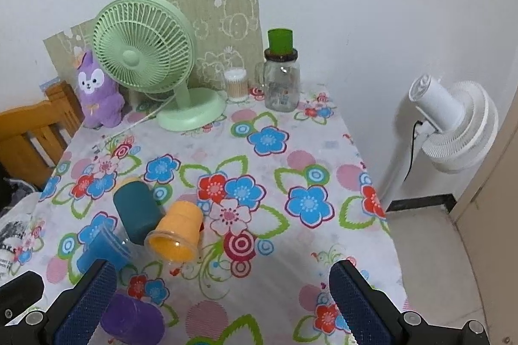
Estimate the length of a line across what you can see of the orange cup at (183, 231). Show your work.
True size ~ 9.4 cm
Edge pixels: (162, 258), (201, 210)
Apparent size = sqrt((201 - 162)**2 + (258 - 210)**2) = 62 px
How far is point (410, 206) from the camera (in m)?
1.133
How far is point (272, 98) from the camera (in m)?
0.563
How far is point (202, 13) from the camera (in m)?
0.534
